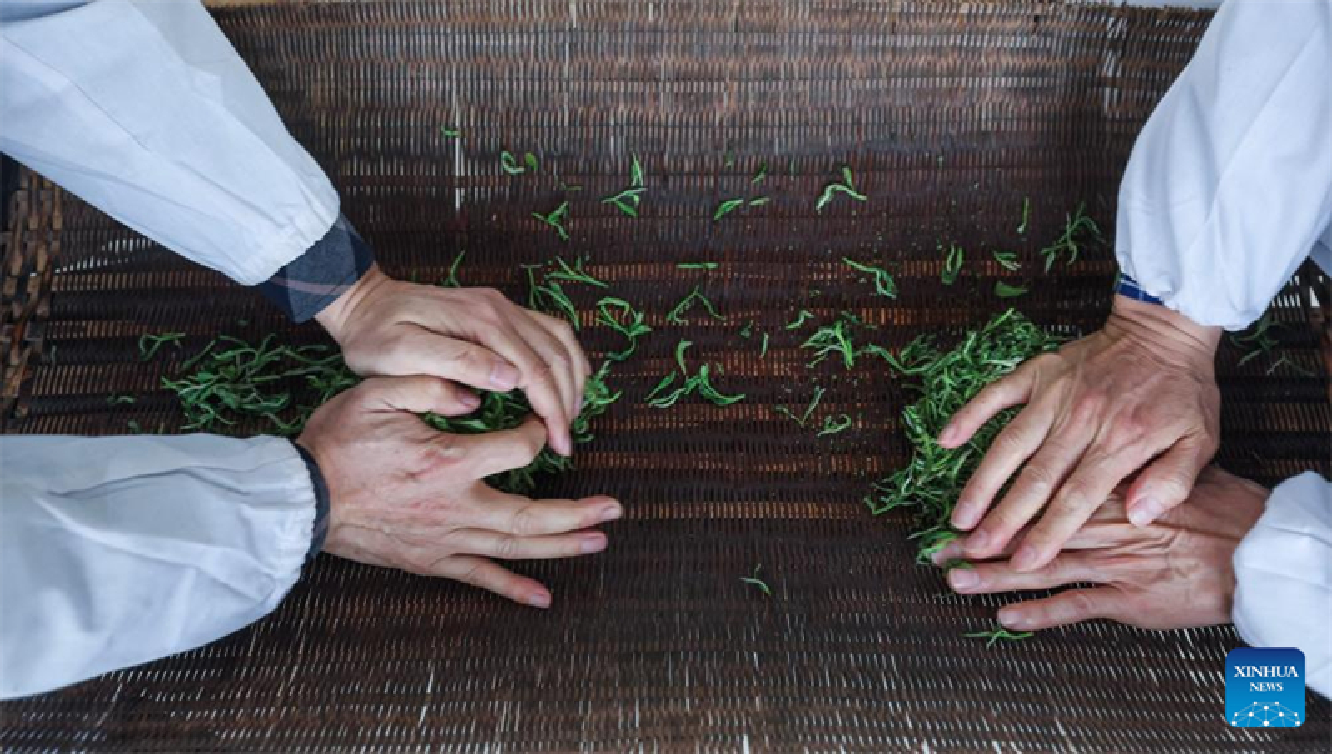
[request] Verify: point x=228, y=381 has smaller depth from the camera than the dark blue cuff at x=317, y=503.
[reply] no
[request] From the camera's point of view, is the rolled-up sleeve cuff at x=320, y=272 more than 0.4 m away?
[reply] yes
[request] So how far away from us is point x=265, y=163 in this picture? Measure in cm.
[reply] About 82.5 cm.
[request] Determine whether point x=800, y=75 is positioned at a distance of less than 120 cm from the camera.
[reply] yes
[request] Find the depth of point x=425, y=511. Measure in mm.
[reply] Roughly 834 mm from the viewpoint.
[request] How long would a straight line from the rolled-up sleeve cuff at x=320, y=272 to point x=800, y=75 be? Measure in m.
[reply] About 0.365 m apart.
